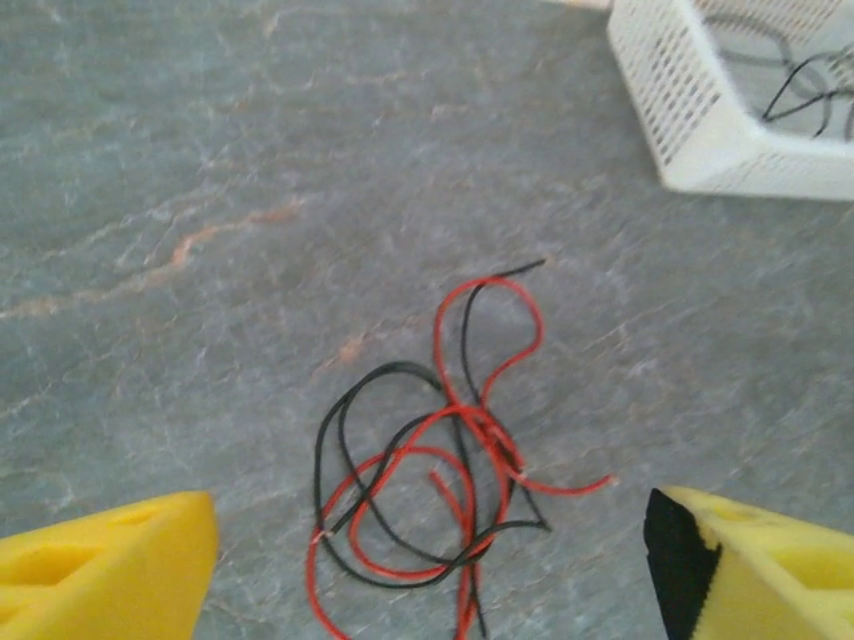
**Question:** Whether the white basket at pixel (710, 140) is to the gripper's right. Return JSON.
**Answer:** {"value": true}

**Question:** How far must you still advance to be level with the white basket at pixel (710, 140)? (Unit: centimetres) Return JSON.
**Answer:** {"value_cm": 32.5}

